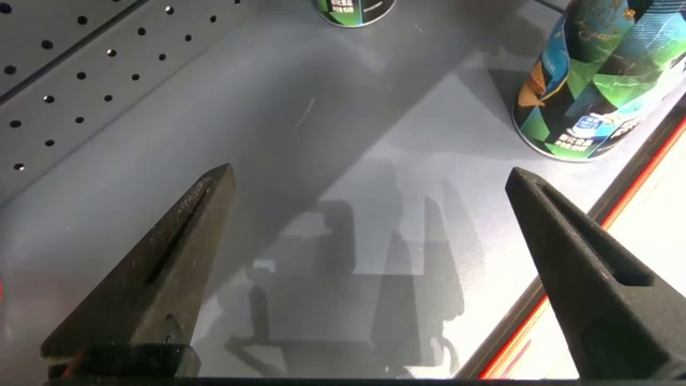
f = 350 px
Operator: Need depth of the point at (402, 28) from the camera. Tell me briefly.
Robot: The camera is separated from the point at (402, 28) by 28.0 centimetres.
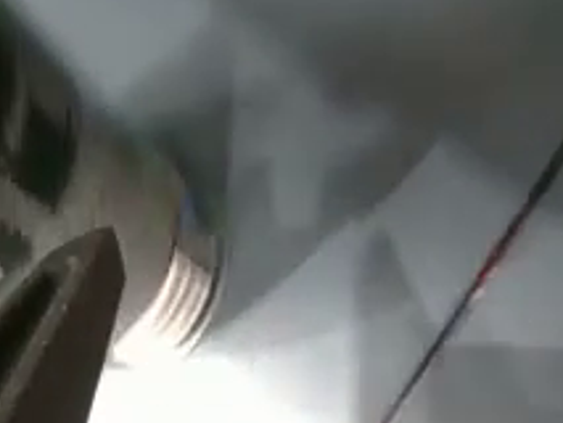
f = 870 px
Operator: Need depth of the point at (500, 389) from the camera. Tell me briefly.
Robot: The camera is separated from the point at (500, 389) by 23.9 centimetres.
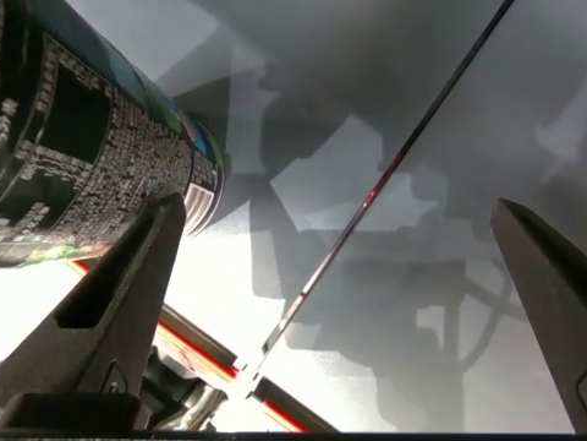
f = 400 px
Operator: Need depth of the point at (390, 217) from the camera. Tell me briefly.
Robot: The camera is separated from the point at (390, 217) by 19.9 centimetres.
